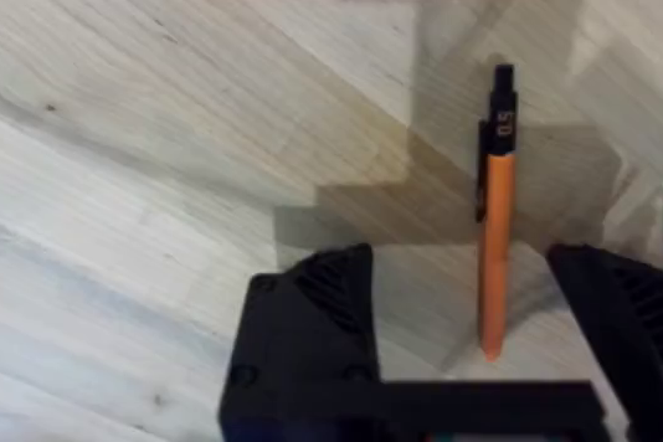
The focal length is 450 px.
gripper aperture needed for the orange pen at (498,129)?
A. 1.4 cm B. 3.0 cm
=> A.
